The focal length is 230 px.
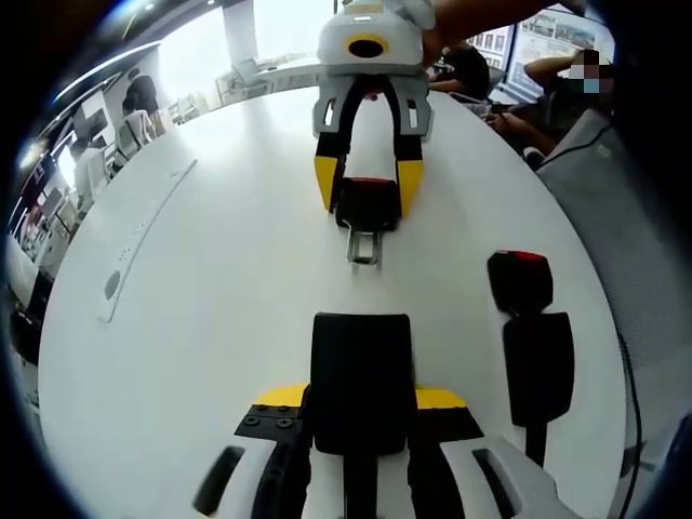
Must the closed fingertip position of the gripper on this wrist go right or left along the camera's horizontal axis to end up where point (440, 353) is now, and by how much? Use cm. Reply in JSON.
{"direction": "right", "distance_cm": 5.2}

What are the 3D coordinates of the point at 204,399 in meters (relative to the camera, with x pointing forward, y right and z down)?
(0.120, -0.109, 0.087)

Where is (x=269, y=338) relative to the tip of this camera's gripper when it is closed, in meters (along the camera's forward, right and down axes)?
(0.030, -0.064, -0.016)

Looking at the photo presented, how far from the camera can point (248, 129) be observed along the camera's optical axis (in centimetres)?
34.7

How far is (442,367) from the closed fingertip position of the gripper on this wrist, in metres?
0.06

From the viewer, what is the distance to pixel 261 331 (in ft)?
0.49

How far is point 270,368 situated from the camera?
136 millimetres

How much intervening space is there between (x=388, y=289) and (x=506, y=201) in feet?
0.64

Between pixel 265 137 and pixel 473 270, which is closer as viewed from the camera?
pixel 473 270

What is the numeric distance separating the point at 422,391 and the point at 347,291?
0.09 m

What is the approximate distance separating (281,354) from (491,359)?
0.477ft

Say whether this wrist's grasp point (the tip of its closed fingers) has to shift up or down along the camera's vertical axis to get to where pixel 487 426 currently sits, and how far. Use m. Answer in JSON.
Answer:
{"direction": "down", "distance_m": 0.041}

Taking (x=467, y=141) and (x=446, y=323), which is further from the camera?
(x=467, y=141)

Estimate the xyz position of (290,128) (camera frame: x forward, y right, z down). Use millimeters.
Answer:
(325, -116, -260)

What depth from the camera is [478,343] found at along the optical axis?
0.14 m

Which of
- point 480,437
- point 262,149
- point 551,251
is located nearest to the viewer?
point 480,437

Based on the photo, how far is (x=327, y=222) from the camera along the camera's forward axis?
0.20 metres

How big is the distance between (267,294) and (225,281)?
44 millimetres

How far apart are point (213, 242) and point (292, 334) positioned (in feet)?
0.42

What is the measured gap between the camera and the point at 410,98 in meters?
0.14

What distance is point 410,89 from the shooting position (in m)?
0.14

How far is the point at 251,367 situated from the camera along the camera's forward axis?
5.32 inches

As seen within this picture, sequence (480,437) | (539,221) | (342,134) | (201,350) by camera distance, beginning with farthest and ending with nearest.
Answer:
(539,221), (342,134), (201,350), (480,437)

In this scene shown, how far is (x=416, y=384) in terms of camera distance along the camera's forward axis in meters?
0.13

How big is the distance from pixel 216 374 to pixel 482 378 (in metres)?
0.19

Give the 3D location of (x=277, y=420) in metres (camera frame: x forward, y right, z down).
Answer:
(0.071, -0.030, 0.054)

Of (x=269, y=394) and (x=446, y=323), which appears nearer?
(x=269, y=394)
